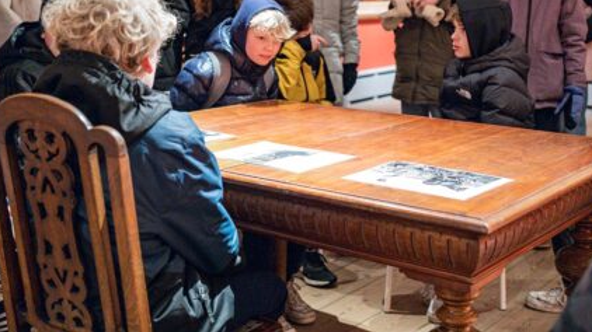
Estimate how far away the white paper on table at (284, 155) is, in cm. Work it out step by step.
Edge pixels: (216, 152), (352, 157)
True span: about 37.9 cm
Span in the image = sqrt((352 - 216)^2 + (157 - 152)^2) = 136 px
Focal length: about 740 px
Distance = focal length * true span / span in the image = 740 * 37.9 / 136 = 206.2 cm
